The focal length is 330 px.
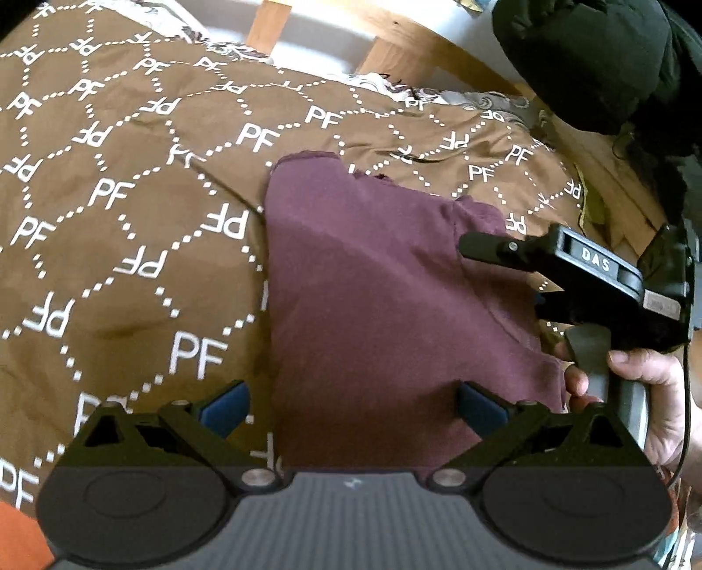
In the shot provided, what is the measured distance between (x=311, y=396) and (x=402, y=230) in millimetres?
135

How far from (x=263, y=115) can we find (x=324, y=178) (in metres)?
0.098

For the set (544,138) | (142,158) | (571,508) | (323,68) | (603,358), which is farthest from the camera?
(323,68)

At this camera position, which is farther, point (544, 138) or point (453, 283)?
point (544, 138)

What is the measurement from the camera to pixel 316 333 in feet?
0.570

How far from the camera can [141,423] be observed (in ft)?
0.248

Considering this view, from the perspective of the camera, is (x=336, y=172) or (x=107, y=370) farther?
(x=336, y=172)

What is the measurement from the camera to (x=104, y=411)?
0.238 feet

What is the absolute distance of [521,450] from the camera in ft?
0.231

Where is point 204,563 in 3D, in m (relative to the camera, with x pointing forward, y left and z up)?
(0.033, 0.022, -0.039)

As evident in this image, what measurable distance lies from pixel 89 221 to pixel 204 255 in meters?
0.097

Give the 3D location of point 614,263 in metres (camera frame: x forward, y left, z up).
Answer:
(0.135, -0.143, 0.022)

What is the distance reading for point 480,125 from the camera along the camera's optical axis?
0.328 meters

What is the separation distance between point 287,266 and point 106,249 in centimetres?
12.8

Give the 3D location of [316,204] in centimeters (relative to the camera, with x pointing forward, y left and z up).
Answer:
(22.4, 2.7, 7.1)

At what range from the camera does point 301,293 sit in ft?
0.612

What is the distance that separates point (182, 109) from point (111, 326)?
20.1 cm

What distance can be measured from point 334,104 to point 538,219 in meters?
0.271

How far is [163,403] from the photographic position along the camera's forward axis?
148 millimetres

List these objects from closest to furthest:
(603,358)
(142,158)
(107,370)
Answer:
(107,370) → (603,358) → (142,158)

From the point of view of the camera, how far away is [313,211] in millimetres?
220

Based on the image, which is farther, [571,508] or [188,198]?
[188,198]

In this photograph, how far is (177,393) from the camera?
155mm
